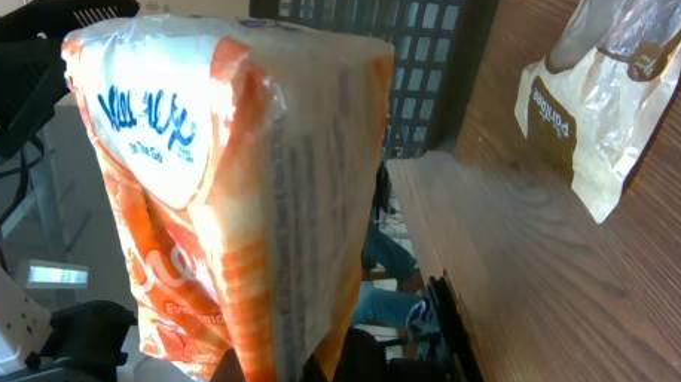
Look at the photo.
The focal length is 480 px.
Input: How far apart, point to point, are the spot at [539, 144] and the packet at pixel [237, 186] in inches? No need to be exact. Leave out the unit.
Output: 16
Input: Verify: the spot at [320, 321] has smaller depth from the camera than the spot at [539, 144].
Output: yes
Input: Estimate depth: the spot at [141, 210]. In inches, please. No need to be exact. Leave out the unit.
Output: 3
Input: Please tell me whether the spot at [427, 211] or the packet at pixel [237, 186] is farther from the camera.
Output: spot at [427, 211]
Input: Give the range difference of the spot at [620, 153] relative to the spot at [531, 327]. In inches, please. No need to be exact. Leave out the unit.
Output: -4
